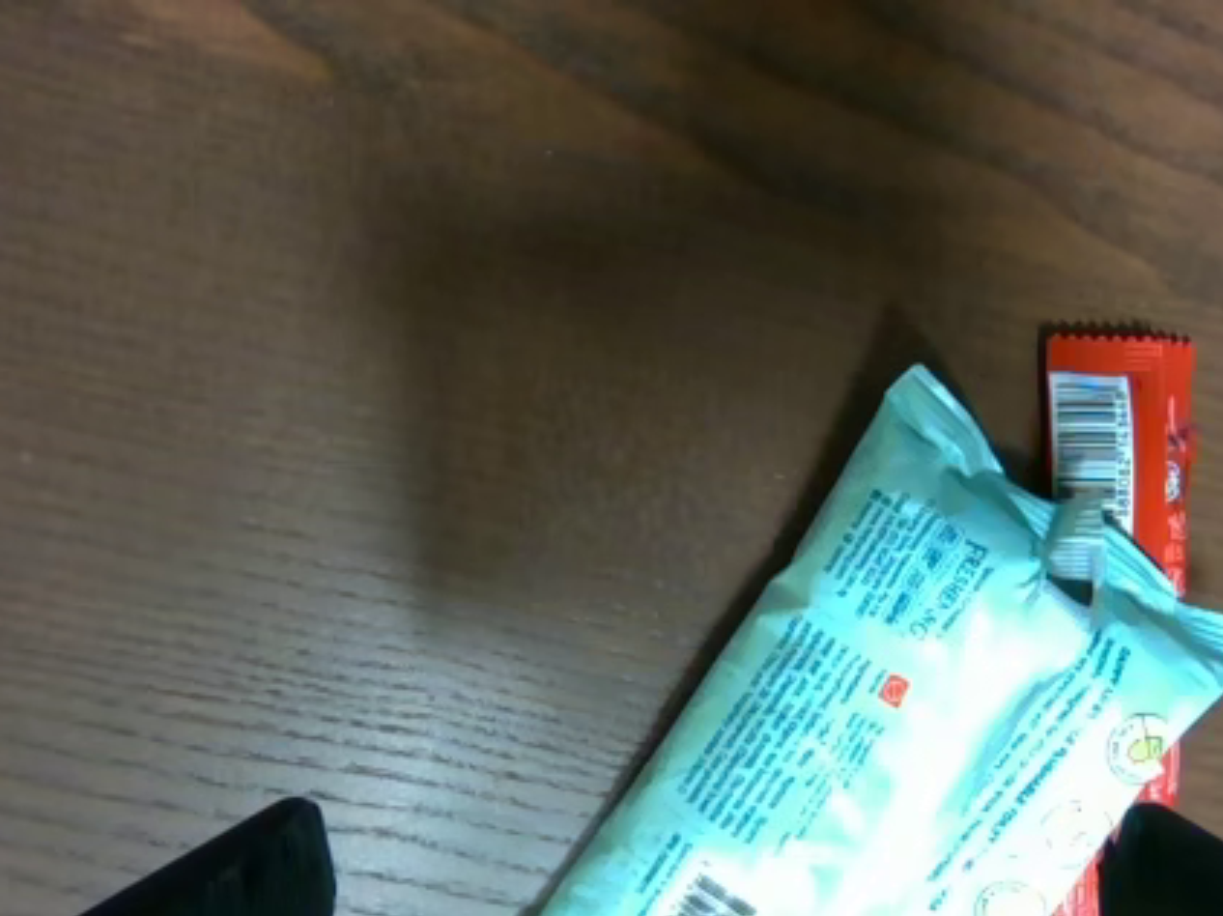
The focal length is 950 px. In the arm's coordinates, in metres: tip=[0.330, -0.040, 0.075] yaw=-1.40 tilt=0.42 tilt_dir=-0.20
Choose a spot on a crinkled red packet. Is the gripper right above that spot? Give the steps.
Crinkled red packet: at (1120, 375)
Where the gripper would land: (634, 667)
Error right in the image ~ 0.094 m
Error up in the image ~ 0.058 m
Image right, in the arm's axes = (cos(yaw), sin(yaw)) = (cos(-1.40), sin(-1.40)) = (0.170, -0.985)
Image up, in the arm's axes = (-sin(yaw), cos(yaw)) = (0.985, 0.170)
Move = error right * image right + error up * image up = 0.094 * (0.170, -0.985) + 0.058 * (0.985, 0.170) = (0.073, -0.083) m
Goal = tip + move = (0.330, -0.040) + (0.073, -0.083) = (0.403, -0.123) m
Distance to move = sqrt(0.073**2 + (-0.083)**2) = 0.111 m
Lined up (within 0.02 m)? 0.111 >= 0.02, so no
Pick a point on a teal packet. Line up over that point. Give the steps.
Teal packet: at (850, 839)
Where the gripper would land: (634, 667)
Error right in the image ~ 0.037 m
Error up in the image ~ -0.027 m
Image right, in the arm's axes = (cos(yaw), sin(yaw)) = (cos(-1.40), sin(-1.40)) = (0.170, -0.985)
Image up, in the arm's axes = (-sin(yaw), cos(yaw)) = (0.985, 0.170)
Move = error right * image right + error up * image up = 0.037 * (0.170, -0.985) + (-0.027) * (0.985, 0.170) = (-0.020, -0.041) m
Goal = tip + move = (0.330, -0.040) + (-0.020, -0.041) = (0.310, -0.081) m
Distance to move = sqrt((-0.020)**2 + (-0.041)**2) = 0.046 m
Lined up to begin with (within 0.02 m)? 0.046 >= 0.02, so no
